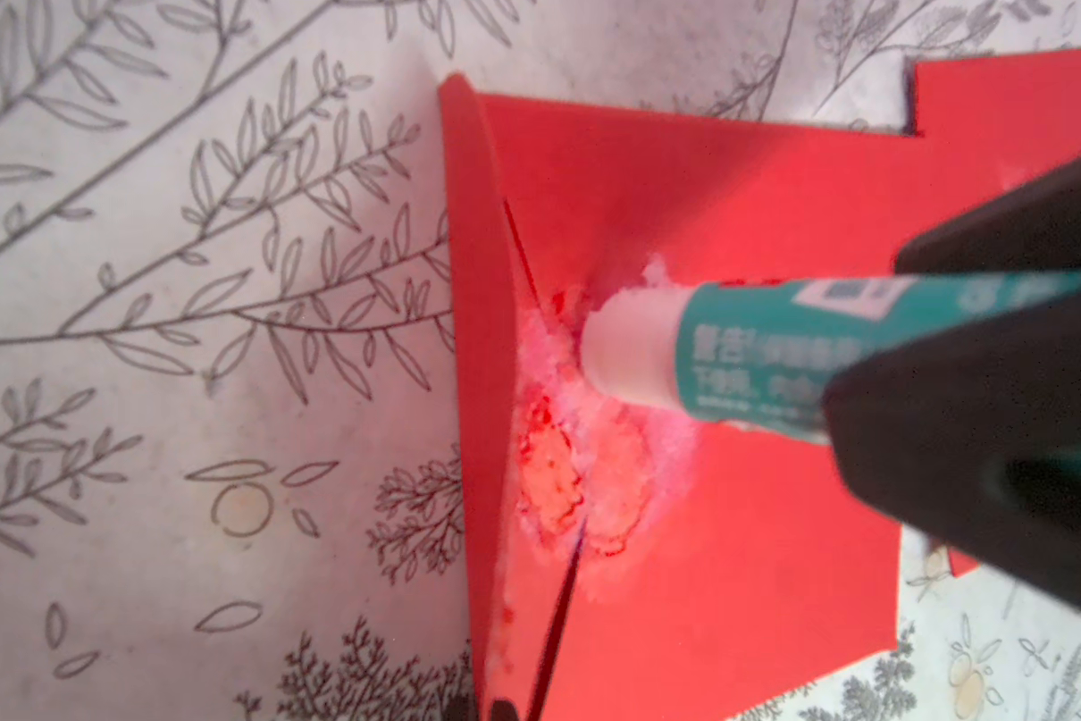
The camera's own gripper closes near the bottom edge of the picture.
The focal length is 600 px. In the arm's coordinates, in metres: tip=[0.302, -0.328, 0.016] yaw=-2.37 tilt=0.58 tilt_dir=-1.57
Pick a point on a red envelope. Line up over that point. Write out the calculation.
Red envelope: pixel (735, 592)
Where the gripper would land: (497, 720)
Offset right in the picture ≈ 0.050 m
Offset up in the picture ≈ 0.011 m
Picture right, in the arm's axes = (cos(yaw), sin(yaw)) = (cos(-2.37), sin(-2.37)) = (-0.717, -0.697)
Picture up, in the arm's axes = (-sin(yaw), cos(yaw)) = (0.697, -0.717)
Move = offset right * picture right + offset up * picture up = 0.050 * (-0.717, -0.697) + 0.011 * (0.697, -0.717) = (-0.028, -0.043) m
Target = tip + move = (0.302, -0.328) + (-0.028, -0.043) = (0.274, -0.371) m
Distance to move = sqrt((-0.028)^2 + (-0.043)^2) = 0.051 m
Lined up to begin with (within 0.02 m)? 0.051 >= 0.02, so no
